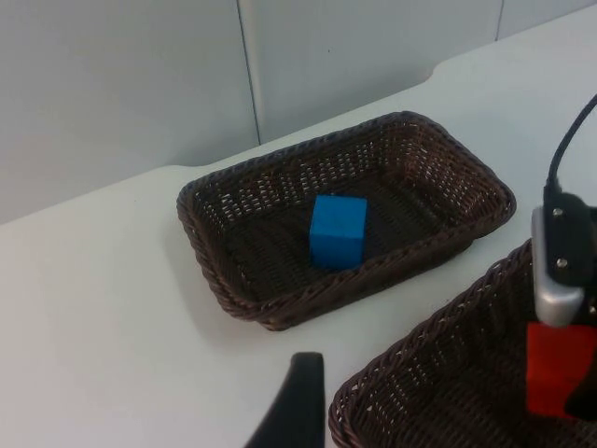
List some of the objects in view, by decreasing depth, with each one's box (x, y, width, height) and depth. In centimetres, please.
1. brown wicker basket: [177, 112, 339, 218], 60.5 cm
2. blue cube: [310, 195, 58, 75], 52.1 cm
3. brown wicker basket: [328, 242, 269, 206], 47.2 cm

